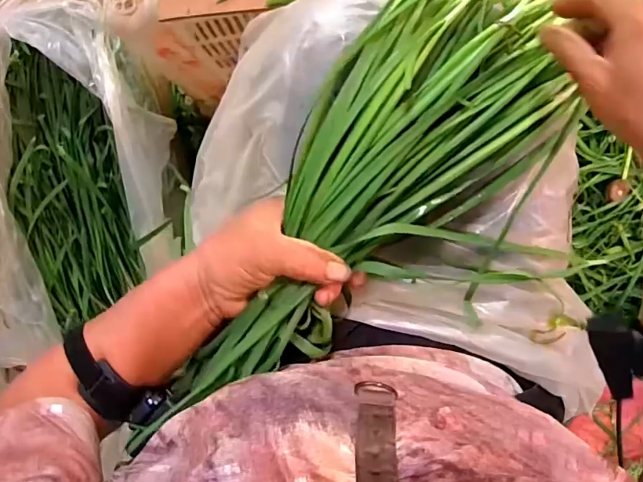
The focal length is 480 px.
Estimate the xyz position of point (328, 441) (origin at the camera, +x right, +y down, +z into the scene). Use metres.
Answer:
(-0.001, 0.098, 0.223)

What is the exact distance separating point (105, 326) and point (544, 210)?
343 mm

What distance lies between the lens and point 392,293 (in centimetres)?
35.5

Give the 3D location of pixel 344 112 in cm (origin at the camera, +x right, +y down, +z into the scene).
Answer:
(1.4, -8.2, 30.3)

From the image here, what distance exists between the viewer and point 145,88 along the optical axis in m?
0.623

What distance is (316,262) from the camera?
0.986ft

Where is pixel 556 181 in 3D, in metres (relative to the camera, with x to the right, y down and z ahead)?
(0.186, -0.045, 0.347)

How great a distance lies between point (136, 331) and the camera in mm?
308

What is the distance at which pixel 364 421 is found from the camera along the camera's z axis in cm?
23.4

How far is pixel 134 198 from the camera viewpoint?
556 millimetres

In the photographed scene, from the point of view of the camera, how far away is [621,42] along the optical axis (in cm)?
19.7

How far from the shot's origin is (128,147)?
1.762 feet

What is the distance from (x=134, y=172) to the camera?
0.546m
